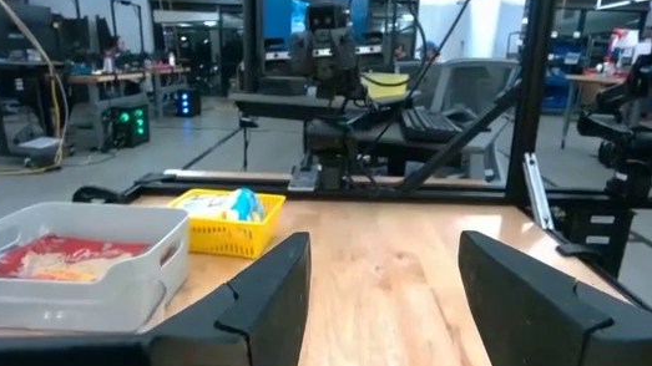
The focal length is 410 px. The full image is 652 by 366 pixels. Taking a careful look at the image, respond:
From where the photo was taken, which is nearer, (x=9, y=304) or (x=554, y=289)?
(x=554, y=289)

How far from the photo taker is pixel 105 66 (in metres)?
4.05

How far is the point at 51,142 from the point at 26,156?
21.4cm

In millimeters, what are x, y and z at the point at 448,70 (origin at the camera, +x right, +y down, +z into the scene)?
(510, -470, 1648)

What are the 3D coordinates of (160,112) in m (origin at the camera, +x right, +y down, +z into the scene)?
(-2.149, -0.918, 5.330)

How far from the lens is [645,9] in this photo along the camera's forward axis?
4336 mm

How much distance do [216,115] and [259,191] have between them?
5.35 meters

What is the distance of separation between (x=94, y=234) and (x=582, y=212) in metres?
0.81

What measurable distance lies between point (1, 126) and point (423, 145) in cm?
394.1

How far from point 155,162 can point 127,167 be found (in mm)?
240

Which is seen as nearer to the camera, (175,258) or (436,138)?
(175,258)

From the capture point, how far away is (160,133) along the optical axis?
4.93 m

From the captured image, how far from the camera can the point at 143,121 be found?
4.39 meters

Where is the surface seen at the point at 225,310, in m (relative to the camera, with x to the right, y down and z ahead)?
(-0.016, 0.020, 0.066)

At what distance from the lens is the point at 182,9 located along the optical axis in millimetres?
5108

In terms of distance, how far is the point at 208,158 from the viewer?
3.84 m

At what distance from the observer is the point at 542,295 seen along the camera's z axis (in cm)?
6.8

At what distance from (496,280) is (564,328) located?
0.85 inches

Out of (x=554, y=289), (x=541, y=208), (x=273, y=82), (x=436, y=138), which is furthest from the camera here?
(x=273, y=82)

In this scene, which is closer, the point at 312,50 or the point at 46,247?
the point at 46,247

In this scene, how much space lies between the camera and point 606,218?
74.7 cm

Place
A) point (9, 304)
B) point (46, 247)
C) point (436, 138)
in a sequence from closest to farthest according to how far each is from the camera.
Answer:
1. point (9, 304)
2. point (46, 247)
3. point (436, 138)

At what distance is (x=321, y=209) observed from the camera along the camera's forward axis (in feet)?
2.36
